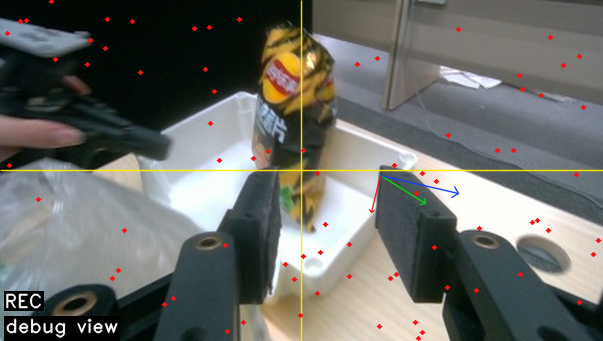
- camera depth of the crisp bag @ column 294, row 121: 12.3 in
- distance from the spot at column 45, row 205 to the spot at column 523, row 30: 61.2 in
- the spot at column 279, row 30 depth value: 14.2 in
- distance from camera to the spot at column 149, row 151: 11.7 in
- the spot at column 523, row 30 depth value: 47.3 in
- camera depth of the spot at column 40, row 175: 7.3 in
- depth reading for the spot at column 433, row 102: 72.5 in
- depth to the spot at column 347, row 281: 12.6 in
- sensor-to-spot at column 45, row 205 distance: 6.9 in
